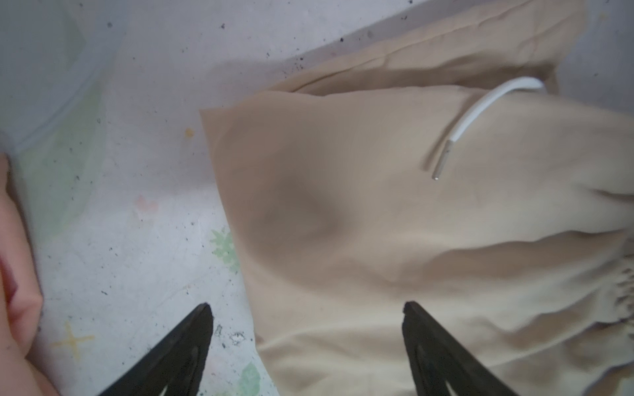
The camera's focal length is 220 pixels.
Determine the axial distance between the fingertips and the white drawstring at (525, 83). Reply in plain English. -> For the fingertips to be even with the white drawstring at (525, 83), the arm must advance 0.053 m.
In gripper terms, how much left/right and up/down until the tool tip points at the white drawstring at (525, 83)? Reply in plain English. -> Before approaching the white drawstring at (525, 83), the arm must first move 0.104 m to the right and 0.083 m up.
